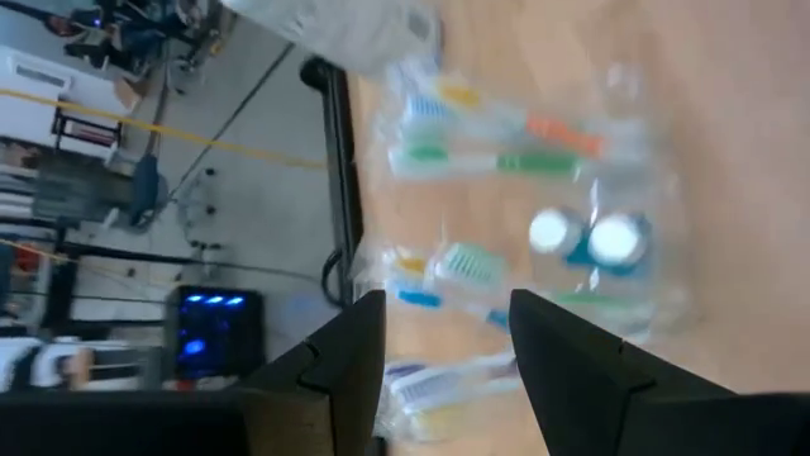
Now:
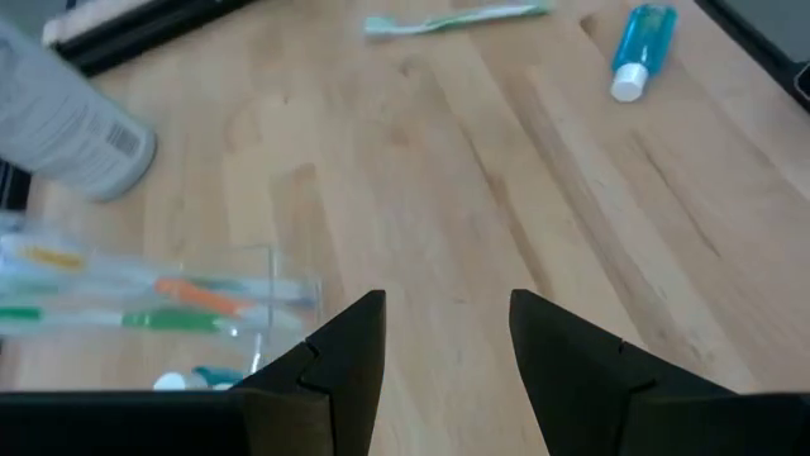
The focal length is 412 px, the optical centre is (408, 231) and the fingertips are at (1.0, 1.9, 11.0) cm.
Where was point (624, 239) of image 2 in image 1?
out of view
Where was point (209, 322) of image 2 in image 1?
[569, 164]
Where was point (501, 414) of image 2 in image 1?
out of view
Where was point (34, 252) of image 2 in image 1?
[445, 89]
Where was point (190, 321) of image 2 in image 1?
[553, 163]
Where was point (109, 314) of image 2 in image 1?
[487, 156]
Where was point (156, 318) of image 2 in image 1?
[524, 161]
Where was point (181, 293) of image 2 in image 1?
[549, 130]
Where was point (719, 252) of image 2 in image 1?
out of view
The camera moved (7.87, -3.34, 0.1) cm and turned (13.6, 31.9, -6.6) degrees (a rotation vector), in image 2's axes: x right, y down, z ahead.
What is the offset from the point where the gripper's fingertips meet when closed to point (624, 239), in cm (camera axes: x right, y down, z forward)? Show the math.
Match in image 1: out of view, so can't triangulate
Depth ≈ 28.9 cm
Right of the camera ≈ 15.3 cm
Down from the camera ≈ 0.5 cm
Offset = (right, down, depth) − fingertips = (15.3, 0.5, 28.9) − (1.0, 1.9, 11.0) = (14.3, -1.4, 17.9) cm
Is that point where the fingertips would close? no
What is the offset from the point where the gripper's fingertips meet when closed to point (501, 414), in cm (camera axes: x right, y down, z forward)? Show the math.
Match in image 1: out of view, so can't triangulate
Depth ≈ 26.5 cm
Right of the camera ≈ 6.1 cm
Down from the camera ≈ 11.9 cm
Offset = (right, down, depth) − fingertips = (6.1, 11.9, 26.5) − (1.0, 1.9, 11.0) = (5.1, 10.0, 15.5) cm
Is that point where the fingertips would close? no
